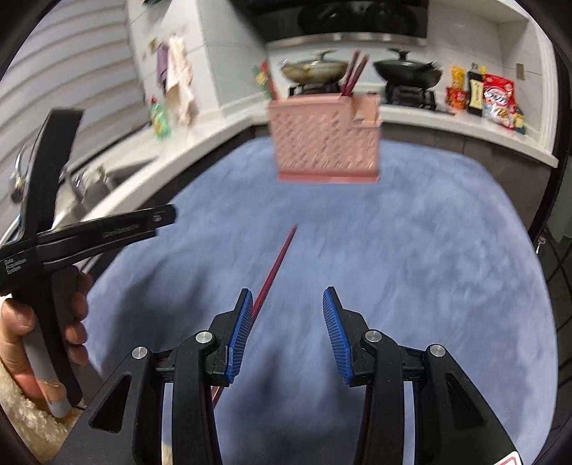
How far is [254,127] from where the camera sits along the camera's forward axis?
786 mm

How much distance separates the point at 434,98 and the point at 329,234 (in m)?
0.87

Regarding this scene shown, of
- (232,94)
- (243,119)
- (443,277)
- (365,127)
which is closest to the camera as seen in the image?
(443,277)

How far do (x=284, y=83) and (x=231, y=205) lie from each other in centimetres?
117.2

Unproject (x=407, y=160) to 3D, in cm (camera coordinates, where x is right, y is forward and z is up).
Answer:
(26.3, 41.1, 17.6)

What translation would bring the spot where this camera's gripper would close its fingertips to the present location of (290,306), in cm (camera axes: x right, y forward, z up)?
(0.1, 8.1, -2.8)

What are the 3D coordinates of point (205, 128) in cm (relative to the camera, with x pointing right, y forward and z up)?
(-31.0, 71.4, 42.1)

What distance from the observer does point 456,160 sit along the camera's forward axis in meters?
0.40

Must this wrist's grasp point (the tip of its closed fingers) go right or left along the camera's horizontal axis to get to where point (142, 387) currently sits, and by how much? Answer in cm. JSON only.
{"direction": "left", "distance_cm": 4.6}

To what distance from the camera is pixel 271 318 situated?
0.20m

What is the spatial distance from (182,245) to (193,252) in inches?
1.25

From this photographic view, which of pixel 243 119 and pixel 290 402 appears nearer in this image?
pixel 290 402

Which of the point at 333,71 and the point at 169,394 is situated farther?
the point at 333,71

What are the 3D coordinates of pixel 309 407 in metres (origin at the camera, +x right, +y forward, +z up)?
(0.017, 0.137, -0.131)

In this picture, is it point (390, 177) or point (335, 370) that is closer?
point (335, 370)

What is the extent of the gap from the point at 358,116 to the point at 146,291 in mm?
433

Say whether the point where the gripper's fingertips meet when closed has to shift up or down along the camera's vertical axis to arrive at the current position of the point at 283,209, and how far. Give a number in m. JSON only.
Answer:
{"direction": "up", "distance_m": 0.083}

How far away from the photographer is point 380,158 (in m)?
0.42

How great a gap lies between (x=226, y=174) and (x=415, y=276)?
415 mm

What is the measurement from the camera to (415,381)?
2.36 inches

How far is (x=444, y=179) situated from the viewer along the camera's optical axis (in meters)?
0.34

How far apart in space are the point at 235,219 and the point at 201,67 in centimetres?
78.7

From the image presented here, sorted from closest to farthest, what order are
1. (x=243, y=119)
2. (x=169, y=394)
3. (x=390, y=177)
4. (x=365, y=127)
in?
(x=169, y=394) → (x=365, y=127) → (x=390, y=177) → (x=243, y=119)

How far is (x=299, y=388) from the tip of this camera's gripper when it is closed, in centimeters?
8.7

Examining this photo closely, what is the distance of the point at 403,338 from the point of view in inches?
6.48

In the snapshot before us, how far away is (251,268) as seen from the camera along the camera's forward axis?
25.3 centimetres

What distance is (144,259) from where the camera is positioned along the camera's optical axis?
0.30 m
